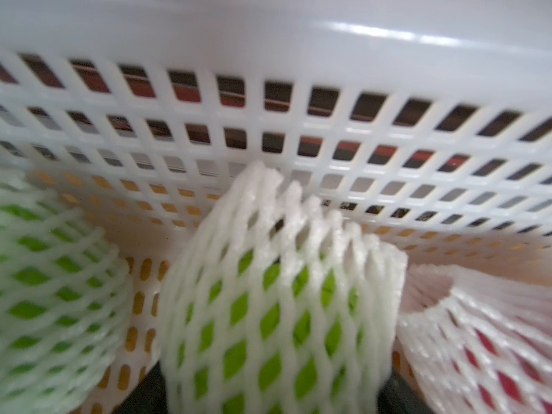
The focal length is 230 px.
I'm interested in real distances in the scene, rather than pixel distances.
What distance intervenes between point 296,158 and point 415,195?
4.6cm

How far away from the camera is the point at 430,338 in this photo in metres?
0.084

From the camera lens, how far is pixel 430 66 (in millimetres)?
47

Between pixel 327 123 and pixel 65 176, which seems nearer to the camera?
pixel 327 123

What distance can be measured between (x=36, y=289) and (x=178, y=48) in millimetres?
71

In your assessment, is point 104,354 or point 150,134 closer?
point 150,134

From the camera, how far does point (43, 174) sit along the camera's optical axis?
7.7 cm

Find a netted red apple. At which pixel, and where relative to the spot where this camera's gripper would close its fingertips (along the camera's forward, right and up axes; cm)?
[501,358], offset (-2.4, 7.0, 0.9)

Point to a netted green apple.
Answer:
[269,304]

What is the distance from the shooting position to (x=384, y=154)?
6.7 centimetres

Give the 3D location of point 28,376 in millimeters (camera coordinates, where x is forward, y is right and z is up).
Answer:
(58, -65, -42)

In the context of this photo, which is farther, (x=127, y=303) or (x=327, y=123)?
(x=127, y=303)

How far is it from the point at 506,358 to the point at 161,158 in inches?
4.62

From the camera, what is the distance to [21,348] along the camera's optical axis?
5.7 centimetres

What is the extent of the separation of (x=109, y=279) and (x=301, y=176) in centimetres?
7.9

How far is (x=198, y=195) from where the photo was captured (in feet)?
0.289

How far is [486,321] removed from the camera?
73 millimetres

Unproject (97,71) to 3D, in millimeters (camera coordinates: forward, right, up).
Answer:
(50, -39, 28)

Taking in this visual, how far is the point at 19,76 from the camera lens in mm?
51
